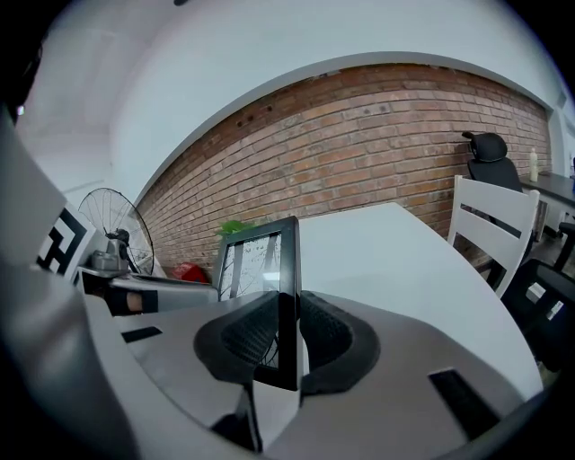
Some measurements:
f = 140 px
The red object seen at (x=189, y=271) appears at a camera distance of 113.2 cm.
